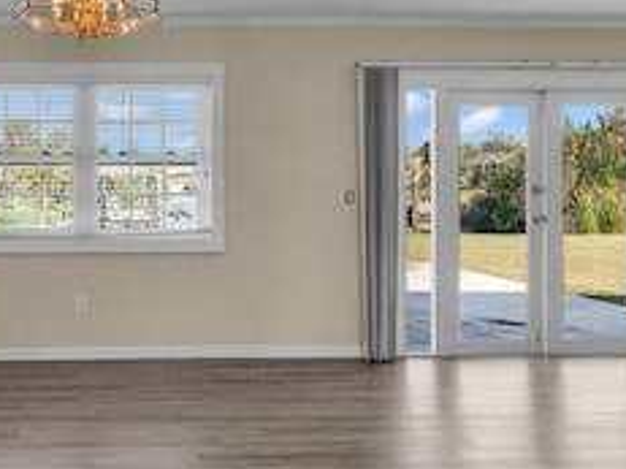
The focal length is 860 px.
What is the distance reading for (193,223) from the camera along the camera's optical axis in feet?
20.2

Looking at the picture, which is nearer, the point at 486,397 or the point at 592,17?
the point at 486,397

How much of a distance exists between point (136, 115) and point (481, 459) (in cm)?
315

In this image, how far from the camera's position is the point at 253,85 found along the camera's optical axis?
20.1ft

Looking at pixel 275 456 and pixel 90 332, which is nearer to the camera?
pixel 275 456

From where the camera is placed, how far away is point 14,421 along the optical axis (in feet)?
14.4

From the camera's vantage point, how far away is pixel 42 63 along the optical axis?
5702mm

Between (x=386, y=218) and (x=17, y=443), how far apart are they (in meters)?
3.14

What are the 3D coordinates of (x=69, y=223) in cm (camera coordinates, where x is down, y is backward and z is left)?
(-7, -591, 172)

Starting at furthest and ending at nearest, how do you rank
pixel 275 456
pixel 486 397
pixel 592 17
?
pixel 592 17, pixel 486 397, pixel 275 456

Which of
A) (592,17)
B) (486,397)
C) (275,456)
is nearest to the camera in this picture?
(275,456)

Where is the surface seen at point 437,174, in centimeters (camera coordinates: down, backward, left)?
(-44, -649, -83)

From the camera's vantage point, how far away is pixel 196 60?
5.98 metres

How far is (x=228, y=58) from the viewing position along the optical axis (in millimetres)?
6057

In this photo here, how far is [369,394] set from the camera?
17.8 ft

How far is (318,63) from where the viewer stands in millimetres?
6232

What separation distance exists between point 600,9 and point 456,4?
101 cm

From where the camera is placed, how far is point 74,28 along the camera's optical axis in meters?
3.16

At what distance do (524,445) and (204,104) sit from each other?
2.98m

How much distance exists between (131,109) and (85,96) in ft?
1.13

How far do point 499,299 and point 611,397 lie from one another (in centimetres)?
125

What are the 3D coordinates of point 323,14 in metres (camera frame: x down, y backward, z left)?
(-1.53, -6.08, -0.06)
